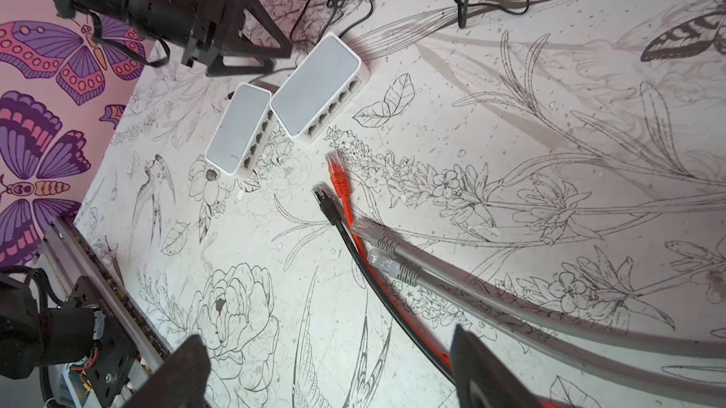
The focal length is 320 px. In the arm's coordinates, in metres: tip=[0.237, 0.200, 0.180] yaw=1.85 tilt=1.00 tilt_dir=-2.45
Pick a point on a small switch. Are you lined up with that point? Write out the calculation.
Small switch: pixel (238, 130)
Where the gripper would land if lowered straight down: (453, 332)
Gap right in the image ≈ -0.208 m
Gap up in the image ≈ 0.202 m
Image right, in the arm's axes = (cos(yaw), sin(yaw)) = (cos(1.85), sin(1.85)) = (-0.276, 0.961)
Image up, in the arm's axes = (-sin(yaw), cos(yaw)) = (-0.961, -0.276)
Move = gap right × image right + gap up × image up = -0.208 × (-0.276, 0.961) + 0.202 × (-0.961, -0.276) = (-0.137, -0.256) m
New position = tip + move = (0.237, 0.200) + (-0.137, -0.256) = (0.100, -0.056) m
Length of the move = √((-0.137)² + (-0.256)²) = 0.290 m
Lined up (within 0.02 m)? 0.290 ≥ 0.02, so no
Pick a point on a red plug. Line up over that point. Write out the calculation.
Red plug: pixel (339, 177)
Where the gripper would land if lowered straight down: (453, 332)
Gap right in the image ≈ -0.079 m
Gap up in the image ≈ 0.123 m
Image right, in the arm's axes = (cos(yaw), sin(yaw)) = (cos(1.85), sin(1.85)) = (-0.276, 0.961)
Image up, in the arm's axes = (-sin(yaw), cos(yaw)) = (-0.961, -0.276)
Move = gap right × image right + gap up × image up = -0.079 × (-0.276, 0.961) + 0.123 × (-0.961, -0.276) = (-0.096, -0.110) m
New position = tip + move = (0.237, 0.200) + (-0.096, -0.110) = (0.141, 0.090) m
Length of the move = √((-0.096)² + (-0.110)²) = 0.146 m
Lined up already (within 0.02 m)? 0.146 ≥ 0.02, so no
